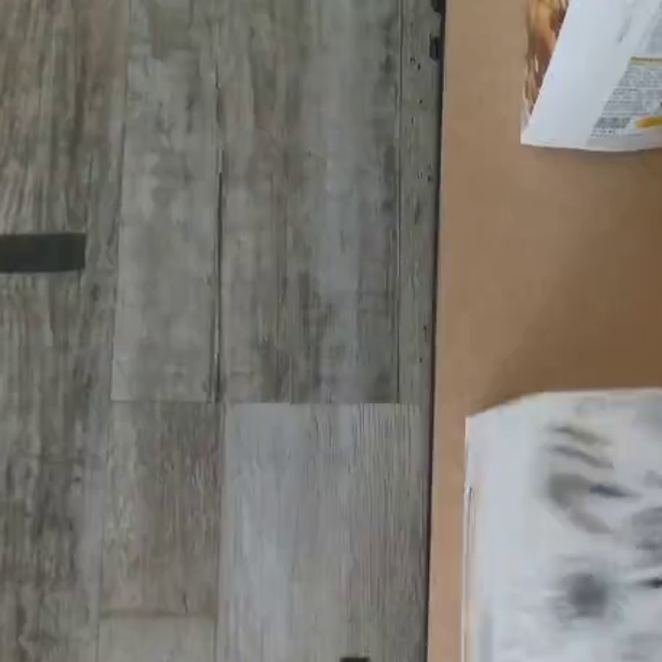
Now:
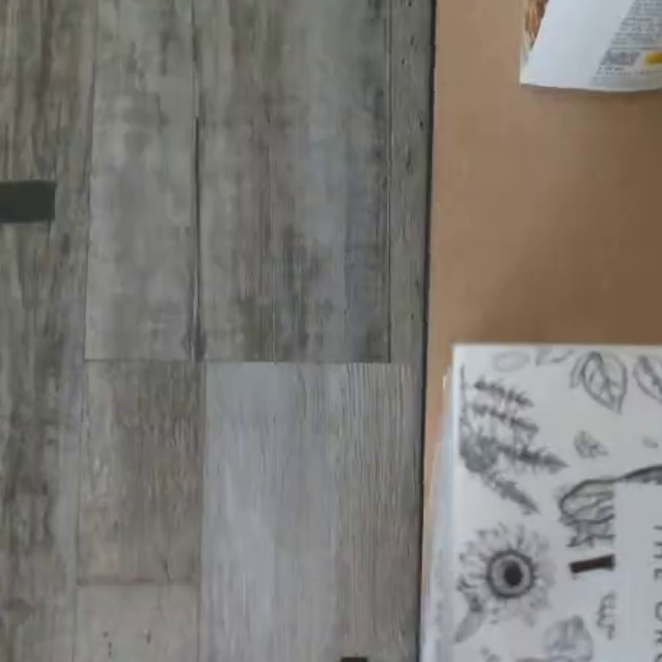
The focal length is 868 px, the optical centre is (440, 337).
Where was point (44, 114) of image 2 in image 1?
[76, 171]
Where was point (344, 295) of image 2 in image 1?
[356, 339]
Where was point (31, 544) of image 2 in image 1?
[56, 578]
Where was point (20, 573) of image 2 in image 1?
[46, 605]
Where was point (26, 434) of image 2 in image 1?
[54, 473]
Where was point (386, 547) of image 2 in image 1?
[396, 581]
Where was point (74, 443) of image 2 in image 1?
[99, 480]
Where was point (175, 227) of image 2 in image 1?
[198, 276]
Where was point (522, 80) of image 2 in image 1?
[523, 140]
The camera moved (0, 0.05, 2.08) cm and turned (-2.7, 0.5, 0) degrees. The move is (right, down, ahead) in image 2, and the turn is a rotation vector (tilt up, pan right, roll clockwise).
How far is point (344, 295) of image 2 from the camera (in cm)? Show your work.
Match in image 1: (356, 339)
Lens distortion: small
With the camera's turn undone = (356, 339) rotated by (2.7, -0.5, 0) degrees = (348, 298)
Disparity in x = 348 - 344 = 4 px, too small to triangulate
Estimated depth ≈ 39.4 cm
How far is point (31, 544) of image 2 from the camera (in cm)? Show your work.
Match in image 1: (56, 578)
Lens distortion: small
With the camera's turn undone = (56, 578) rotated by (2.7, -0.5, 0) degrees = (52, 535)
Disparity in x = 52 - 31 = 21 px
Pixels from centre = 52 - 440 = -388 px
Depth = (focal length · move right - pixels from centre · move ahead) / disparity = (868 · 0 - (-388) · 2.08) / 21 = (0 - (-807.04)) / 21 = 807.04 / 21 = 38.4 cm
